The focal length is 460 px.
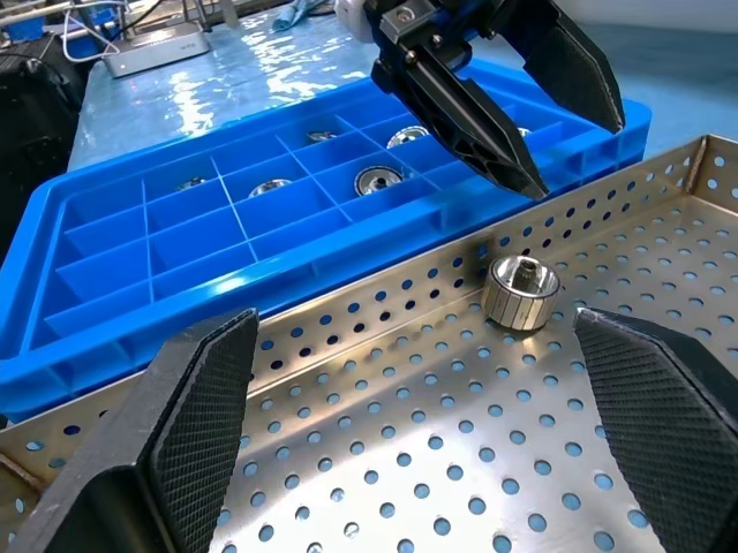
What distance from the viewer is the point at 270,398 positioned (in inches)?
8.91

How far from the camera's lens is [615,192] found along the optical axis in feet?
0.862

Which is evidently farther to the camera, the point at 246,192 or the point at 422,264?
the point at 246,192

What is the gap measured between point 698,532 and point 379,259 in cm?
17.6

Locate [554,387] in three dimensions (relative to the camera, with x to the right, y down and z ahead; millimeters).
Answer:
(86, 50, 201)

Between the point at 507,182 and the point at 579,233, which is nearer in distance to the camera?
the point at 507,182

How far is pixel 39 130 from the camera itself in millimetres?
798

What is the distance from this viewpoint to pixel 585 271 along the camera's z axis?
253 millimetres

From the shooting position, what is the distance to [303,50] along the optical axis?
85.1 centimetres

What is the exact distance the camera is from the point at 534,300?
215 millimetres

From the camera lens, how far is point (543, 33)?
0.213 meters

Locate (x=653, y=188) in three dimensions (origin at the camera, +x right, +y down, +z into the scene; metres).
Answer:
(0.179, -0.054, 0.275)

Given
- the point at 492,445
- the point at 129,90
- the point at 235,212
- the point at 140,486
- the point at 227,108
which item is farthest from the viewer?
the point at 129,90

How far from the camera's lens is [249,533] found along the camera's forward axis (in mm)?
177

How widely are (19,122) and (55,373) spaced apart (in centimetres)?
81.2

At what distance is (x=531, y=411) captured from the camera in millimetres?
194

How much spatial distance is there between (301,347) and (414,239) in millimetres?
79

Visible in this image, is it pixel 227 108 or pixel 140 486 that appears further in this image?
pixel 227 108

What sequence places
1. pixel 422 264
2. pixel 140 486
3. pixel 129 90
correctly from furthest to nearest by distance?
pixel 129 90 → pixel 422 264 → pixel 140 486

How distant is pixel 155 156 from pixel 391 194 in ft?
0.667

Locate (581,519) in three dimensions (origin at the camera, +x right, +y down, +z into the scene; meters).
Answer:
(0.078, 0.086, 0.158)

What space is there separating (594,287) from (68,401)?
263 millimetres

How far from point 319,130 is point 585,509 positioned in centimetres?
34.5
